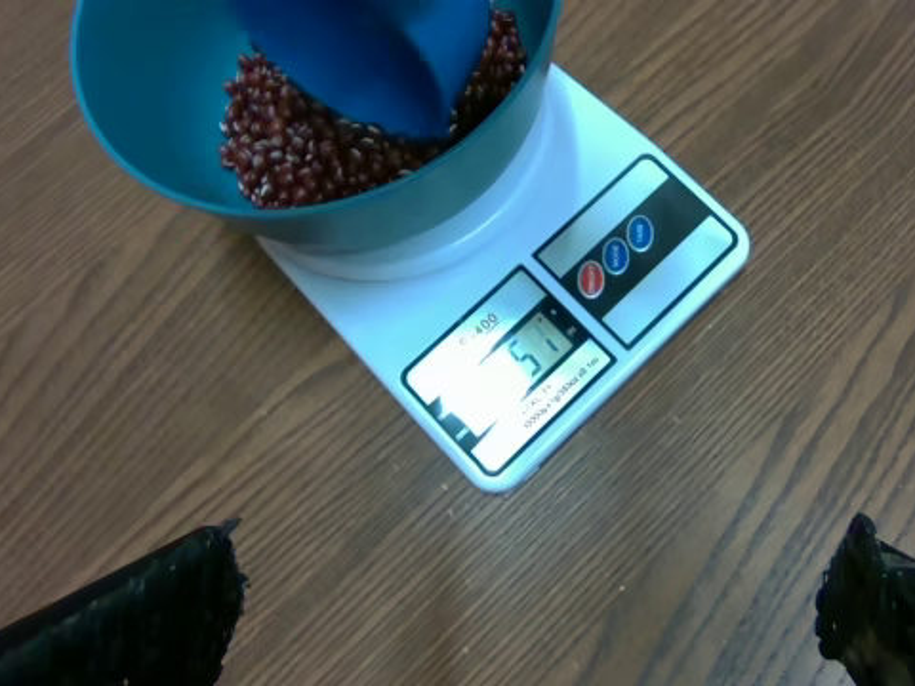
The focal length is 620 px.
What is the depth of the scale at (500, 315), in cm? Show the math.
Actual span ≈ 15.1 cm
Opposite edges: (376, 374), (641, 133)
Span in pixels = √((641 − 376)² + (374 − 133)²) = 358 px
Depth = focal length × actual span ÷ span in pixels = 620 × 15.1 ÷ 358 = 26.2 cm
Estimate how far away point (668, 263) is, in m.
0.25
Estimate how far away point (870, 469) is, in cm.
23.9
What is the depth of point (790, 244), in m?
0.27
